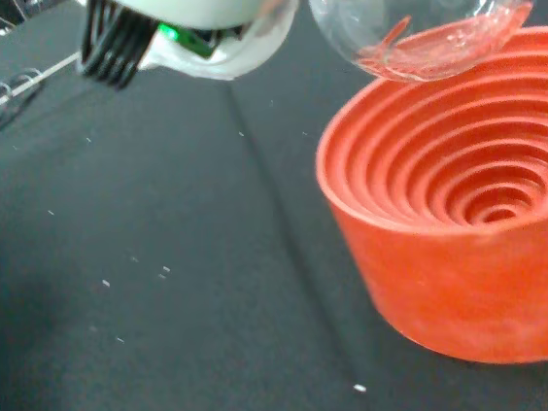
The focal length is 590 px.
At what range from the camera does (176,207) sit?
0.290m

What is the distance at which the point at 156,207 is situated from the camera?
0.297 metres

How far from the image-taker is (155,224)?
28.5cm

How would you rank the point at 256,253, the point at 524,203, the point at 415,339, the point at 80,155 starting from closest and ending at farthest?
the point at 415,339
the point at 524,203
the point at 256,253
the point at 80,155

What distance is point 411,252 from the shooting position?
0.143 metres

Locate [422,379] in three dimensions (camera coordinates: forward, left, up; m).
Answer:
(0.170, -0.042, -0.050)

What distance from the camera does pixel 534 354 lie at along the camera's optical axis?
0.156 meters

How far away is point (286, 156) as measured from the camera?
286 mm

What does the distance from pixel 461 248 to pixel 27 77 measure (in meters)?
0.518

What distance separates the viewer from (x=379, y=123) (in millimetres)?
198

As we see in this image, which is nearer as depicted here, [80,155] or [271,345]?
[271,345]

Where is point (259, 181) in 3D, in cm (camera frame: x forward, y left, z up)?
(27.9, 0.7, 1.1)

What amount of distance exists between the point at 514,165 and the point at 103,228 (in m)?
0.198

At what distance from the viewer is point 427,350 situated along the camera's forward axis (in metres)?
0.176

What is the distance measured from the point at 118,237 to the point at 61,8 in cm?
52.5

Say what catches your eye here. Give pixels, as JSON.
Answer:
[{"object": "clear round-bottom flask", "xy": [419, 26]}, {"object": "red ribbed stand", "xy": [466, 225]}]

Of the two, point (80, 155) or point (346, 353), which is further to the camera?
point (80, 155)
